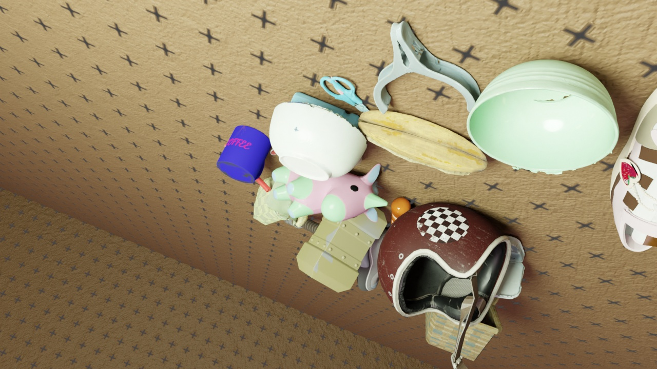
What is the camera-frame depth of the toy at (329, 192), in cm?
89.4
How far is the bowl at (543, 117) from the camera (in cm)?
52.2
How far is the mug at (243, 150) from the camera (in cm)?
93.2
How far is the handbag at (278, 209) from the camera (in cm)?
103.9
